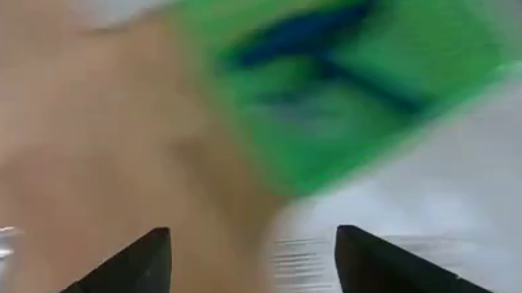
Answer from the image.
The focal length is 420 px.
I want to know how far the green basket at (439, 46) is from the camera.
Answer: Roughly 260 millimeters
Please tell me how far I should go up or down in the gripper frame to center on the green basket.
Answer: Up by 36 millimeters
Does the end effector have to travel left to line up with the green basket? (Y/N)
Answer: N
